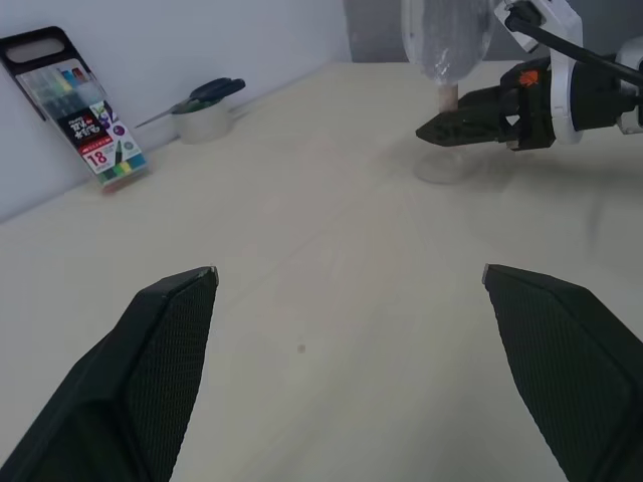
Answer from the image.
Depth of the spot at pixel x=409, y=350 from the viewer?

Around 8.8 in

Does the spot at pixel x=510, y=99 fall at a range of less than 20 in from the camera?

Yes

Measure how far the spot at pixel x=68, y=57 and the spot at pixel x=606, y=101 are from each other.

Around 23.3 in

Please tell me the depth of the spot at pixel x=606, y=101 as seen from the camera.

Around 10.0 in

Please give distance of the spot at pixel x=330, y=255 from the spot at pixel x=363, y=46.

Around 28.2 in

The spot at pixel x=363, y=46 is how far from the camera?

Around 34.3 in

